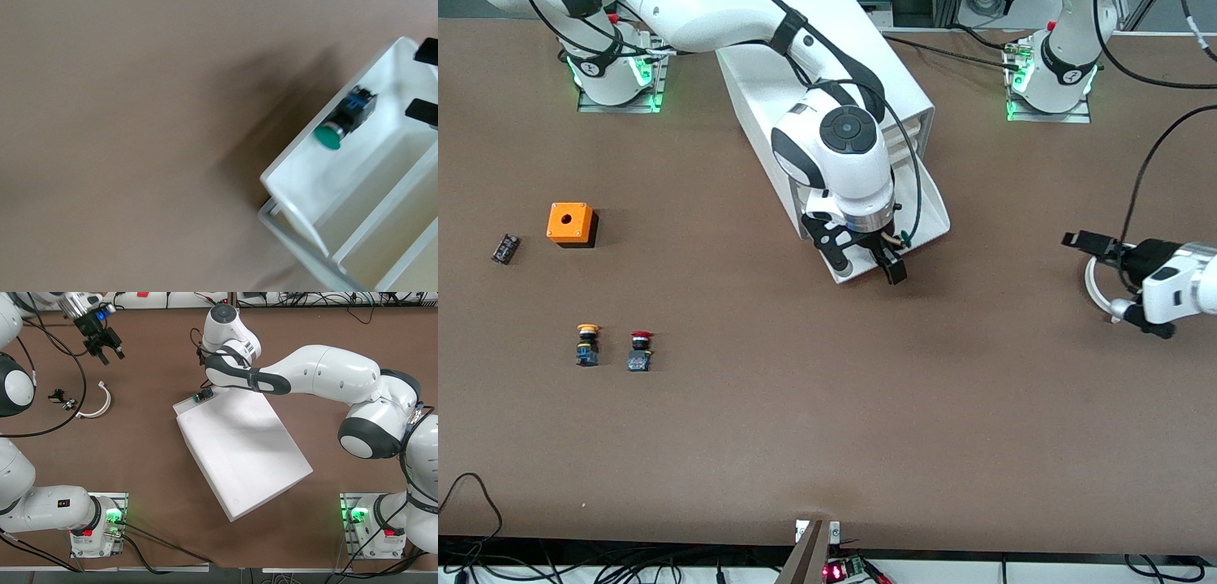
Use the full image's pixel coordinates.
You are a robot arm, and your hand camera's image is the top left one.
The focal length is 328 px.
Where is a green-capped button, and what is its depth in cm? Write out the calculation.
Location: (343, 122)
Opposite edges: (335, 107), (357, 127)
Apparent span = sqrt((357 - 335)^2 + (127 - 107)^2) = 30 px
Physical span: about 3.5 cm
Distance from the camera = focal length * physical span / apparent span = 328 * 3.5 / 30 = 38.3 cm
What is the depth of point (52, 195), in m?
0.355
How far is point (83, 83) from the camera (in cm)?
31.4
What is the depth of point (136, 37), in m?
0.318
